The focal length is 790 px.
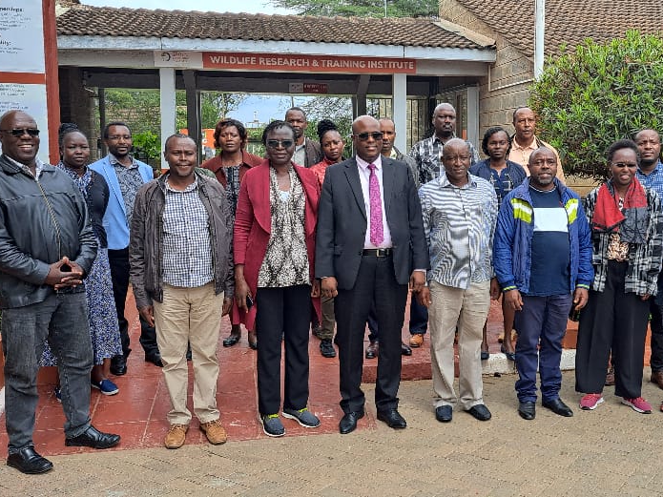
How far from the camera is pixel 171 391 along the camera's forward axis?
4731 millimetres

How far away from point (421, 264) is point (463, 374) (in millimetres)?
841

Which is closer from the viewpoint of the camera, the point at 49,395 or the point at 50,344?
the point at 50,344

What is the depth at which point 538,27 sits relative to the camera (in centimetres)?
1100

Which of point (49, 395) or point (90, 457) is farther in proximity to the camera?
point (49, 395)

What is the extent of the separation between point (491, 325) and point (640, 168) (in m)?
2.36

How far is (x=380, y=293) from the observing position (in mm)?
4836

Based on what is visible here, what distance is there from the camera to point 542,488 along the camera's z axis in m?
3.94

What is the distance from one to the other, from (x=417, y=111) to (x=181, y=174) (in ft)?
53.3

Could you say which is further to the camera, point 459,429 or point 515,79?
point 515,79

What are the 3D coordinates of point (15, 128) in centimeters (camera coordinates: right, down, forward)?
(-158, -61, 419)

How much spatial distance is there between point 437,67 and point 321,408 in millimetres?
11500

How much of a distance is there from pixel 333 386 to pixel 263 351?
106 cm

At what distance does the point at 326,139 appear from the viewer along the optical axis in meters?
5.79

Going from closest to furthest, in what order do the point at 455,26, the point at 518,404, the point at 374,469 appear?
the point at 374,469
the point at 518,404
the point at 455,26

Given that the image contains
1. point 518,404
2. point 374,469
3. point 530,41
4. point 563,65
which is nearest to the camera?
point 374,469

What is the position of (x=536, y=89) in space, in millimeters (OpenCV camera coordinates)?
(2398, -1869, 9069)

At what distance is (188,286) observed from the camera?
4597 millimetres

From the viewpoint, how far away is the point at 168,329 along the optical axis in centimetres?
467

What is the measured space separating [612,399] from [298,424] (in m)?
2.20

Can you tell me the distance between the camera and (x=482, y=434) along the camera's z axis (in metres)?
4.75

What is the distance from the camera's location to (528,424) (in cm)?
491

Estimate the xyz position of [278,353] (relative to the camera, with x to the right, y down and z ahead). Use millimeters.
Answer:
(-318, 634, 4839)
